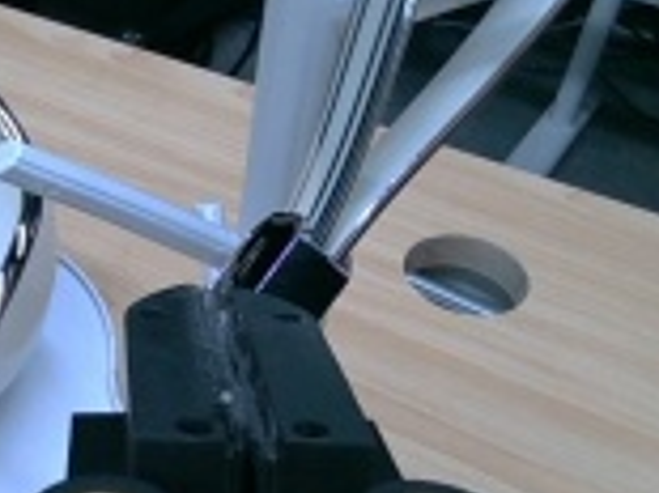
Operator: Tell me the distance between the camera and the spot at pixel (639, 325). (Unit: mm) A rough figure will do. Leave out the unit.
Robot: 385
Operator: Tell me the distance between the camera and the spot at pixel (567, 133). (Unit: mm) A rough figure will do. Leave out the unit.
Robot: 1626
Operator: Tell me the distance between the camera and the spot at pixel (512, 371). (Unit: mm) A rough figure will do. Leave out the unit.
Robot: 356
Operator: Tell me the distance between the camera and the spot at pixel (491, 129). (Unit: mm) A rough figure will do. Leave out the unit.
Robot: 1677
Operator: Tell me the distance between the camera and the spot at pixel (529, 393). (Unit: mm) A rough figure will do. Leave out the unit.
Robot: 348
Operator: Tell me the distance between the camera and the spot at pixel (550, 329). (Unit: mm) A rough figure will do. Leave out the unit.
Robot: 377
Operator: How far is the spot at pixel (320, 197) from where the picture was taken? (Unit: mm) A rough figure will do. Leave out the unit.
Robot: 133
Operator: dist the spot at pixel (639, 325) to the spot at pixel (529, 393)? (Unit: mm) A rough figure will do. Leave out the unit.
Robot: 63
